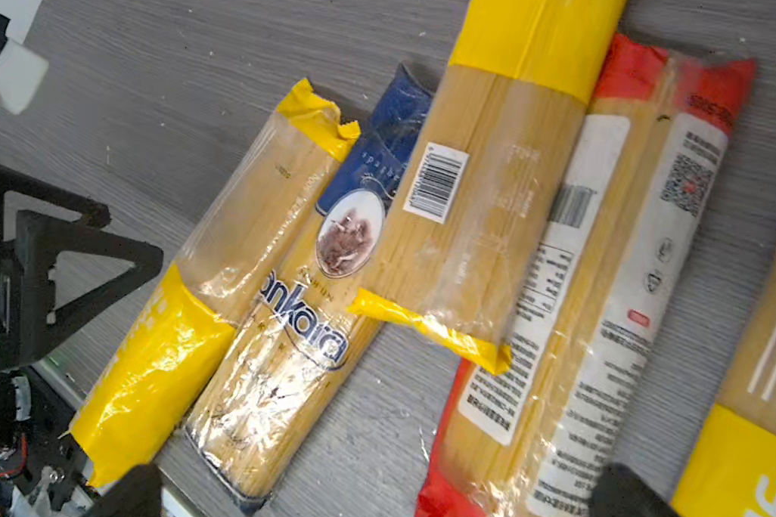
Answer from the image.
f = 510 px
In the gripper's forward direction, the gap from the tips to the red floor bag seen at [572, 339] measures 0.12 metres.
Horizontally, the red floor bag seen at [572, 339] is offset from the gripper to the right.
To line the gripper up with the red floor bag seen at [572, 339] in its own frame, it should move 0.09 metres right and 0.08 metres down.
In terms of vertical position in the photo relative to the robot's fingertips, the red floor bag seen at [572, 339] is further up.
